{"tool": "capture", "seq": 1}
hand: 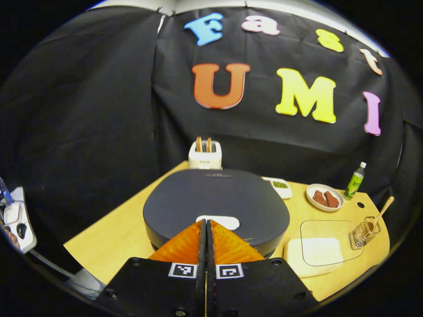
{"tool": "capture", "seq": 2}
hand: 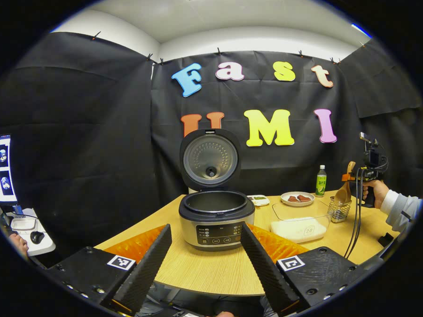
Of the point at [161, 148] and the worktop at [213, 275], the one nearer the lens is the worktop at [213, 275].
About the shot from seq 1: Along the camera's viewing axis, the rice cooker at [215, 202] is 19.2cm out.
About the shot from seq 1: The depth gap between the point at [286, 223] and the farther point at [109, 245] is 10.1cm.
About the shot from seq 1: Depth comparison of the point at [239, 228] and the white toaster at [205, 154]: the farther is the white toaster at [205, 154].
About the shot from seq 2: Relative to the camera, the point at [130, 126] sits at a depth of 91.9cm.
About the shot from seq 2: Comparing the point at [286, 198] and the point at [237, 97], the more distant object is the point at [237, 97].
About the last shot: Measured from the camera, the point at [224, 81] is 102.7cm away.
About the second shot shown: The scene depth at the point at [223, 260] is 30.3cm.
